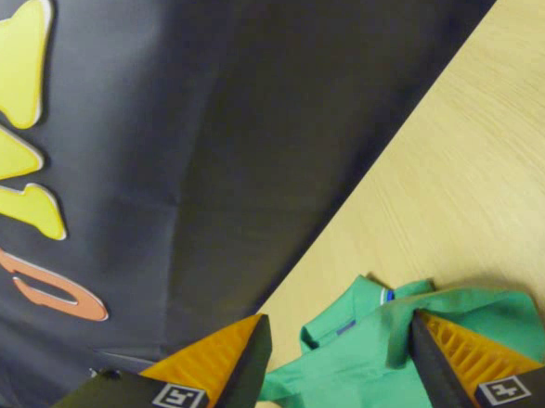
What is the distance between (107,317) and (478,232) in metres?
0.711

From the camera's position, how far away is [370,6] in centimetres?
18.2

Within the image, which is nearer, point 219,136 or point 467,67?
point 467,67

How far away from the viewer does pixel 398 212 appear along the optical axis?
24.7 centimetres

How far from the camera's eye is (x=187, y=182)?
0.307 meters

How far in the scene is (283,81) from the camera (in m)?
0.234

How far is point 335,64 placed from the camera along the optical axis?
224mm

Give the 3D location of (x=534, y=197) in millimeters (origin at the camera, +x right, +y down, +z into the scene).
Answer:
(153, -4, 127)

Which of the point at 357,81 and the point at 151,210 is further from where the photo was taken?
the point at 151,210

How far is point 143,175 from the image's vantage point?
0.294 m

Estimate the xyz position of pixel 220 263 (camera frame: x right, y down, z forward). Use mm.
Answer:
(-78, 98, 426)

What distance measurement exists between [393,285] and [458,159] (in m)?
0.132

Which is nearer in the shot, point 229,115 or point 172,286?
point 229,115

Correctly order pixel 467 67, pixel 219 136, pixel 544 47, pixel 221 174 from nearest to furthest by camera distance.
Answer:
1. pixel 544 47
2. pixel 467 67
3. pixel 219 136
4. pixel 221 174

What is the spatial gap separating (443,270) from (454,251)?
0.72 inches

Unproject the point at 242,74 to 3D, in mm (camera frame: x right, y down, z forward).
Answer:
(-29, -120, 226)

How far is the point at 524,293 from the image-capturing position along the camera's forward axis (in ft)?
0.371

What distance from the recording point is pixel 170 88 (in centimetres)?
22.6

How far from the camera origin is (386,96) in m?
0.252

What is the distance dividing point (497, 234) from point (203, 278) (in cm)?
41.0

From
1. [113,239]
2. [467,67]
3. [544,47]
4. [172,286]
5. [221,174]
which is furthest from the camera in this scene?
[172,286]

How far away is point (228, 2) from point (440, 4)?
182 millimetres

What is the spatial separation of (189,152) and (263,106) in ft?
0.285
